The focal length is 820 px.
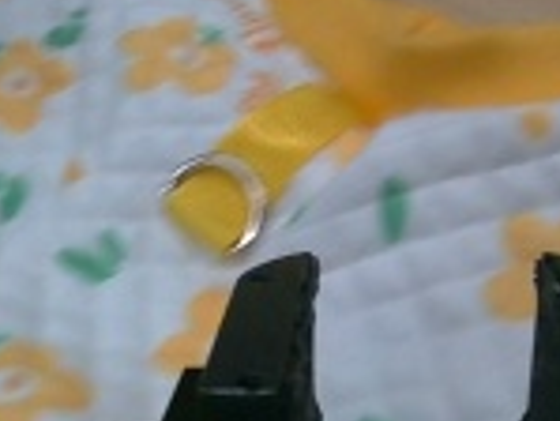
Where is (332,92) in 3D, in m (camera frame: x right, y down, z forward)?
(0.013, -0.028, 0.194)

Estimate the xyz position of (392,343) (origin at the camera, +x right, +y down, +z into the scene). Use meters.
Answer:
(0.022, 0.026, 0.156)

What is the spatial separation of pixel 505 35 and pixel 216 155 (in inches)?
2.79

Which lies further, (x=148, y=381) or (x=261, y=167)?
(x=261, y=167)

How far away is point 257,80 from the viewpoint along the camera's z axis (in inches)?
7.79

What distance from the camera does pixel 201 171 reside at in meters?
0.186

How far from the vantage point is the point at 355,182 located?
0.572 feet

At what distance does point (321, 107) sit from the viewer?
19.0 cm

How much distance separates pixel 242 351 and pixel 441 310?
0.279ft

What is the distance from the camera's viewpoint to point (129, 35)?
212 mm

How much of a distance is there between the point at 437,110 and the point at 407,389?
0.207 ft

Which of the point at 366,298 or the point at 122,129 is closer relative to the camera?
the point at 366,298

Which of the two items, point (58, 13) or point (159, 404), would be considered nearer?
point (159, 404)

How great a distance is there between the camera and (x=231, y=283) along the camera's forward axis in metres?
0.172

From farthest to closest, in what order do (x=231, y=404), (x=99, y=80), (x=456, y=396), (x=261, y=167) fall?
(x=99, y=80), (x=261, y=167), (x=456, y=396), (x=231, y=404)

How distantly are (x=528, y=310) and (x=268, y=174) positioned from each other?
0.064 m

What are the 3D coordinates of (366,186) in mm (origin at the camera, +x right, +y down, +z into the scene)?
(19, -5, 173)

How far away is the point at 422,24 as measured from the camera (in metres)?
0.201

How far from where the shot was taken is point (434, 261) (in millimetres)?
163

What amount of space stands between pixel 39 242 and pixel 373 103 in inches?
3.17

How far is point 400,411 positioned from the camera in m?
0.148

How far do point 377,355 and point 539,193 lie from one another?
47 mm

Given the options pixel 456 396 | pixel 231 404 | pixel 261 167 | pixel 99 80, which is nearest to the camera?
pixel 231 404
